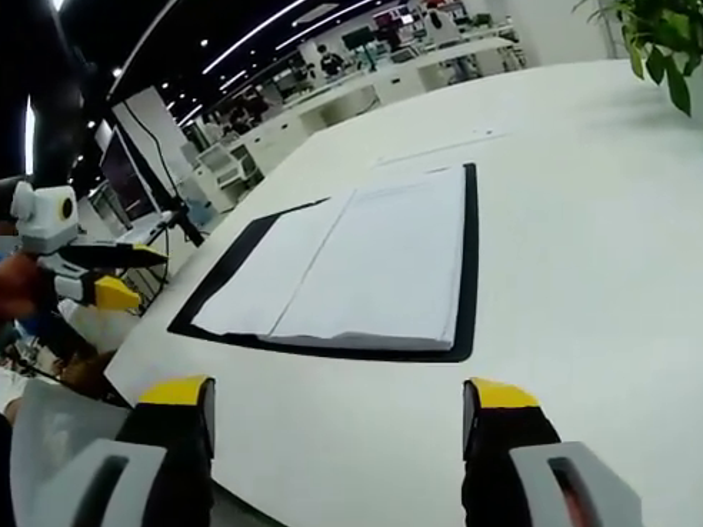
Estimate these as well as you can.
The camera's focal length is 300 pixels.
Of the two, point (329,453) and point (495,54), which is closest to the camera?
point (329,453)
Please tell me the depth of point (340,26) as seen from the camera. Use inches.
179.2
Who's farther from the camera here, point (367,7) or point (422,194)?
point (367,7)
